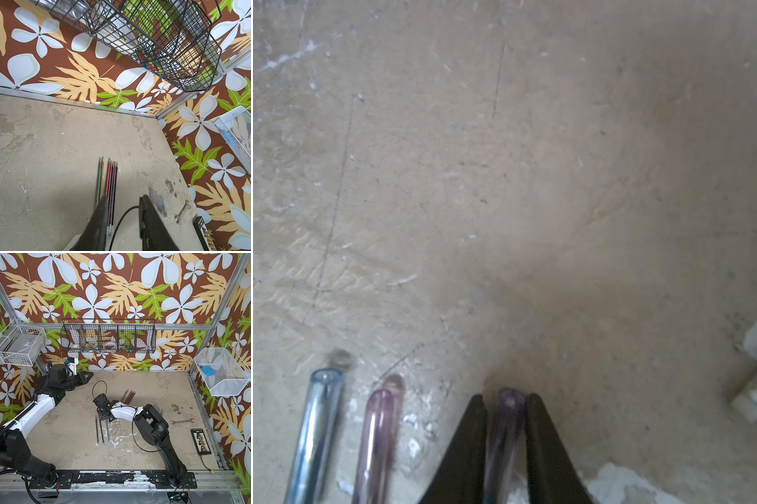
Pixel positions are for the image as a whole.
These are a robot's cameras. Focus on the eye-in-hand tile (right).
distance from fingertips to the pink cover at (377, 431): 0.045m
the blue cover at (318, 419) left or right of hand: left
range to the blue cover at (318, 419): 0.096m
